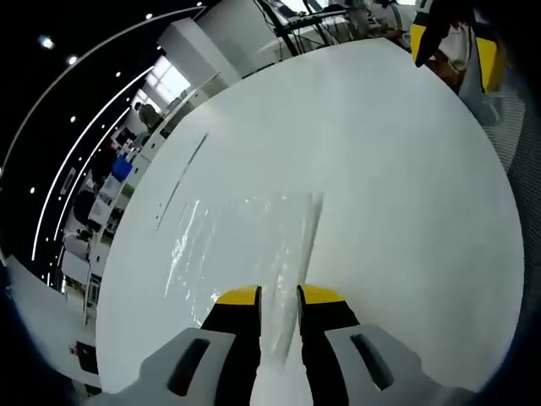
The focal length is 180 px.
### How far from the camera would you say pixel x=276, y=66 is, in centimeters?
47.1

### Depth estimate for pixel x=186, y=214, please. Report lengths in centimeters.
28.2

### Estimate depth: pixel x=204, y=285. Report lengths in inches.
7.4

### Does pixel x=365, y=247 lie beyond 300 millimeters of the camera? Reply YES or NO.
NO.

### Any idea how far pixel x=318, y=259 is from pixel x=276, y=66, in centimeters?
60.7

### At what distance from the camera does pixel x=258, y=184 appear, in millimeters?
217

